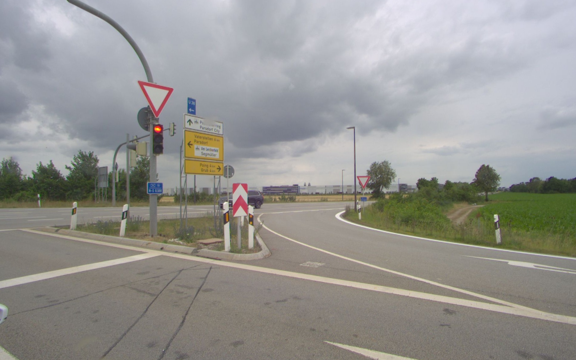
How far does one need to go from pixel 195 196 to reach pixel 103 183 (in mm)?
9838

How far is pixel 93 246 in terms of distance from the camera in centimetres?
812

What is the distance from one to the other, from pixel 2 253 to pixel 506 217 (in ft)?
131

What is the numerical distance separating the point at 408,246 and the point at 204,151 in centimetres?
852

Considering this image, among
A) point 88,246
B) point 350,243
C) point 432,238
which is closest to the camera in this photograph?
point 88,246

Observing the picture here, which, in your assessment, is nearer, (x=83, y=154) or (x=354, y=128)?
(x=354, y=128)

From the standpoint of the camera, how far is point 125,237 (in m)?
9.38

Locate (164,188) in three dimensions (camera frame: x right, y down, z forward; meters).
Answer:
(-3.97, 0.26, 10.07)

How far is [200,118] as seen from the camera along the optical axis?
12.9 metres

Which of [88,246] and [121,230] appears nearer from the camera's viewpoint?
[88,246]

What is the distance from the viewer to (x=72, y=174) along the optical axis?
40.1 metres

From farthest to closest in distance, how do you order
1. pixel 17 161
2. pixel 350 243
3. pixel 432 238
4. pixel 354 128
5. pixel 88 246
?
pixel 17 161 > pixel 354 128 > pixel 432 238 > pixel 350 243 > pixel 88 246

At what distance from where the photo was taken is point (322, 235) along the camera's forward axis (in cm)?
1155

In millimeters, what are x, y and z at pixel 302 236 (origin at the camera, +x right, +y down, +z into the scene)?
(497, 1866, 10789)

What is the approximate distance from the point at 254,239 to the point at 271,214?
1511 cm

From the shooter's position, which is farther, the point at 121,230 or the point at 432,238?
the point at 432,238

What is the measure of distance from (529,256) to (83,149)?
46.3m

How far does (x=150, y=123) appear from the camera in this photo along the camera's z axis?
32.7 ft

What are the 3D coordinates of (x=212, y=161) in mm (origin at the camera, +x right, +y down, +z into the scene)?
(-3209, -757, 13389)

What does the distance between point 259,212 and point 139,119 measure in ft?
50.2

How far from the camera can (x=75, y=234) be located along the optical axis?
1023 cm

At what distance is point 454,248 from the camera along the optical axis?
366 inches

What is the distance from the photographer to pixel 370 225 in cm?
1698
